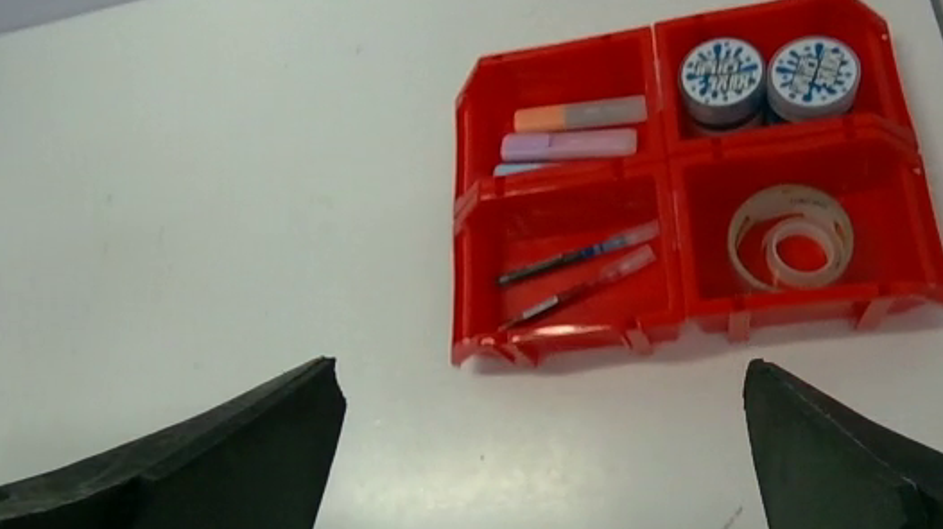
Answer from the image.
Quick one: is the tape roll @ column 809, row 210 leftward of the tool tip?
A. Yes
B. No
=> B.
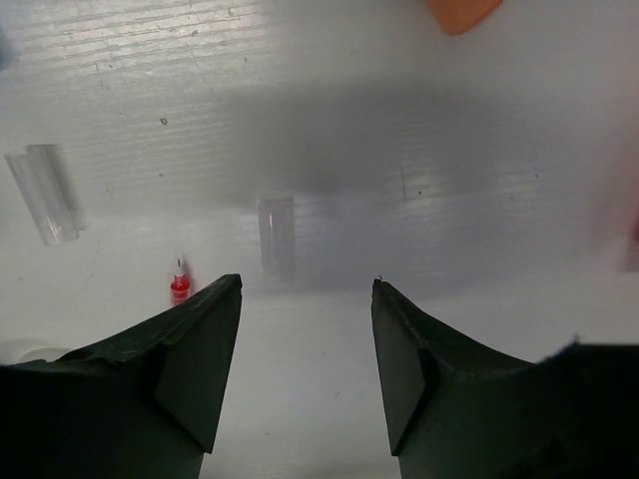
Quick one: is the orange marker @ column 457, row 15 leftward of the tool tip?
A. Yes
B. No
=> B.
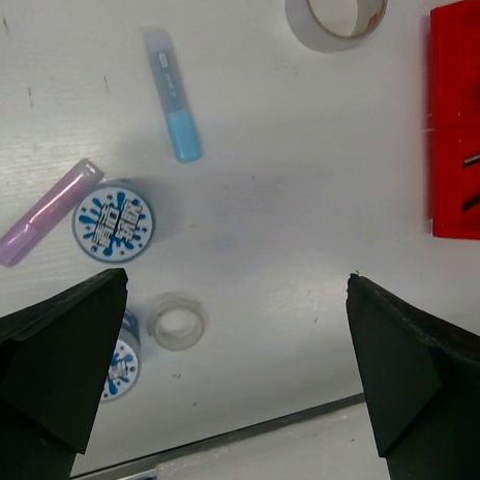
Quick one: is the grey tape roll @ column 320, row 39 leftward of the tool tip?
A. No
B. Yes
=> A.
